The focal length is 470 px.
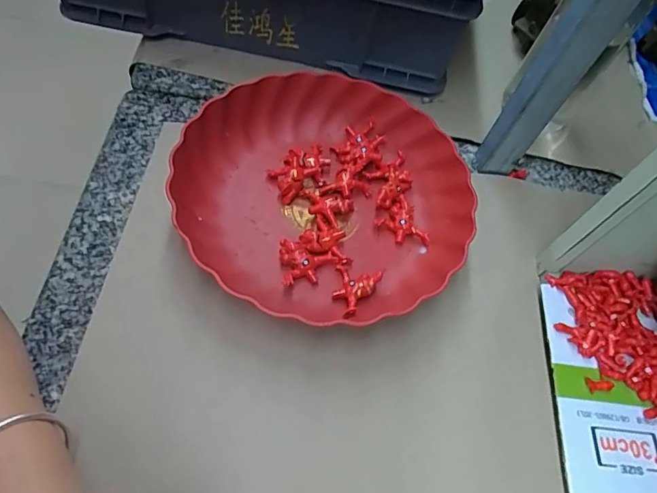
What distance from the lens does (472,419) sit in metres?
0.35

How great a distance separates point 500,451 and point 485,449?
0.034 feet

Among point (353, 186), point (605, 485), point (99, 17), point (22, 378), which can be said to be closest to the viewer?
point (22, 378)

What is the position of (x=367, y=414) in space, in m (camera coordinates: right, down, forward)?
(0.029, 0.125, 0.354)

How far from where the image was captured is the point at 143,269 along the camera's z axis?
0.38 meters

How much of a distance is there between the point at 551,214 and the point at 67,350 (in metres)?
0.44

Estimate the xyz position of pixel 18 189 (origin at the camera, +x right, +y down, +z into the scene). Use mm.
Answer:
(-861, -158, 1319)

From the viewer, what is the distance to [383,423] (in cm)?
35.0

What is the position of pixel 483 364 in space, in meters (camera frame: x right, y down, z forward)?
(0.123, 0.094, 0.376)

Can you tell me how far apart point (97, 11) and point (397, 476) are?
51.8 centimetres

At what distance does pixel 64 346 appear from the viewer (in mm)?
339

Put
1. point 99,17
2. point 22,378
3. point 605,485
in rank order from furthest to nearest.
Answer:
point 99,17, point 605,485, point 22,378

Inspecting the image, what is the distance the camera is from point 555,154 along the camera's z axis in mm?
515

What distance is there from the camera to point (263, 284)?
38.5 cm

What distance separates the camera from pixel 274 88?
458 mm

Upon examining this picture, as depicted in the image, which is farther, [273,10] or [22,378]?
[273,10]

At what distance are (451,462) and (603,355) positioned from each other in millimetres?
152

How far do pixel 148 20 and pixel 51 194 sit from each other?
3.435ft

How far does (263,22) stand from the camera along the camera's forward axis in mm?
496

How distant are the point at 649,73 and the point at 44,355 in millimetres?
737

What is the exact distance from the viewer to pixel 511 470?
332mm

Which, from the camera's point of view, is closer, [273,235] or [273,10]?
[273,235]
